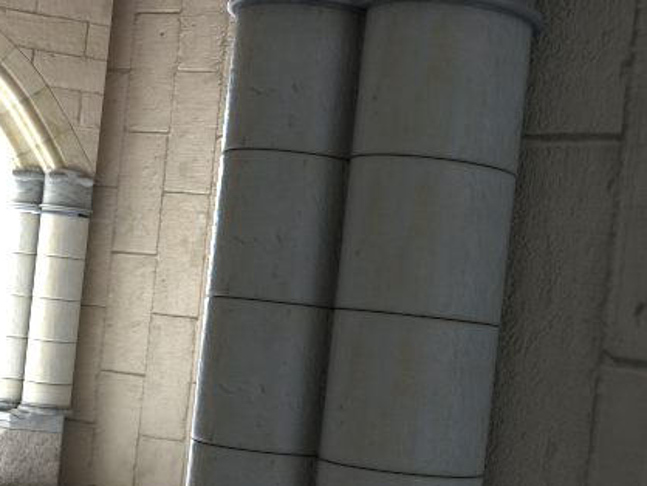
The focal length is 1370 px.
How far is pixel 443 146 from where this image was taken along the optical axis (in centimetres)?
202

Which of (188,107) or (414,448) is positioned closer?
(414,448)

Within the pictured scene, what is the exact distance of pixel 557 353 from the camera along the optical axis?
6.85 ft

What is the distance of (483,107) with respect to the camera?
203cm

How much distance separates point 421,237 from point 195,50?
19.2ft

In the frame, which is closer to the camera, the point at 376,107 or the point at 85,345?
the point at 376,107

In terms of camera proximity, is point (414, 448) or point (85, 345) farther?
point (85, 345)

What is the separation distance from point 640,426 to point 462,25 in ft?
2.10

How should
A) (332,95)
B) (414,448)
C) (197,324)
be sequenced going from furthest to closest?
(197,324), (332,95), (414,448)

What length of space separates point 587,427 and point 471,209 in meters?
0.37

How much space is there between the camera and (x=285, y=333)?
2.11 metres

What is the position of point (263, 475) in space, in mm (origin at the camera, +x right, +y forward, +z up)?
(-92, 2093, -358)

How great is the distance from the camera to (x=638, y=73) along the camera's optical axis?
6.74 feet

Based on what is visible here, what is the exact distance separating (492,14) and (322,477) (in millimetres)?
732

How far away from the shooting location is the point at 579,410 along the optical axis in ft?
6.71

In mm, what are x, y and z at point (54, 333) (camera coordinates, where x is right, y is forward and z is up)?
(-1466, 7562, -499)

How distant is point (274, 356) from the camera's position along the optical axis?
211cm

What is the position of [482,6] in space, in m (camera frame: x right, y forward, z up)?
(0.23, 2.04, 0.34)

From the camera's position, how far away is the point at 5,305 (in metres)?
7.70

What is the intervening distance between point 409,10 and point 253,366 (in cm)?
58

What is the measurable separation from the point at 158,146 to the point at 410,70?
583cm

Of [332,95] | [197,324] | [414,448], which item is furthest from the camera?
[197,324]

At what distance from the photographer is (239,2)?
2211 mm
